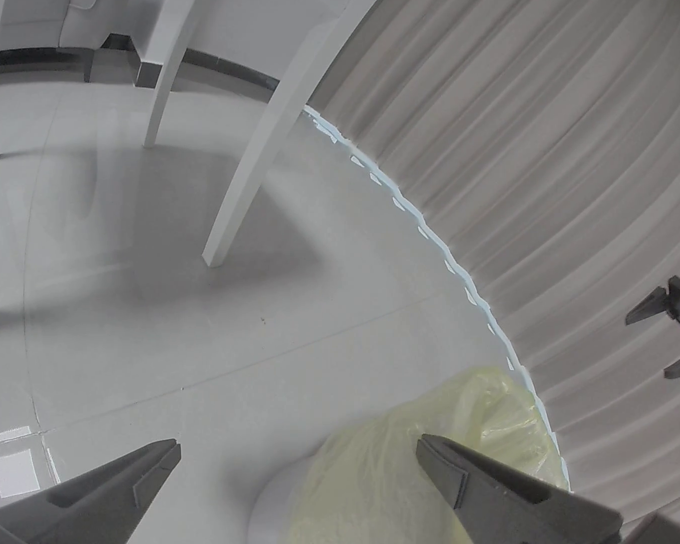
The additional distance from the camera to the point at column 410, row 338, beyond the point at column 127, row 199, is two hundred sixty millimetres.
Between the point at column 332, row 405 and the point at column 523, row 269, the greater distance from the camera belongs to the point at column 523, row 269.
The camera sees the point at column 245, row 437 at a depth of two hundred forty-three millimetres.
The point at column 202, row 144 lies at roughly six hundred eight millimetres from the camera.
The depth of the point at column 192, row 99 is seven hundred ninety-nine millimetres.
